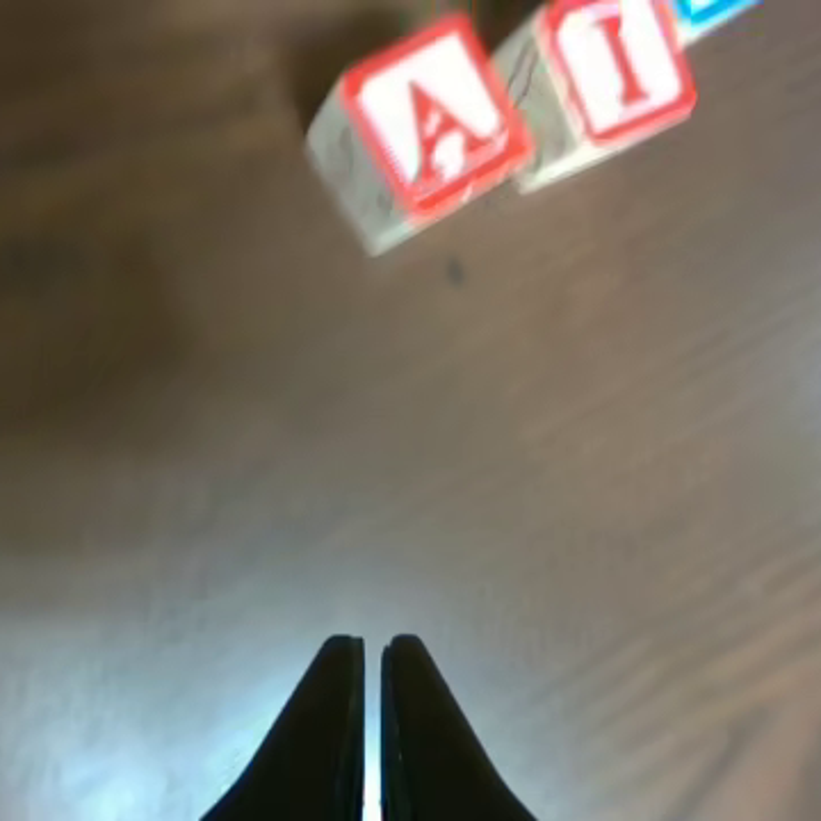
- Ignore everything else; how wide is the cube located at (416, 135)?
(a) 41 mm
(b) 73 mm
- a
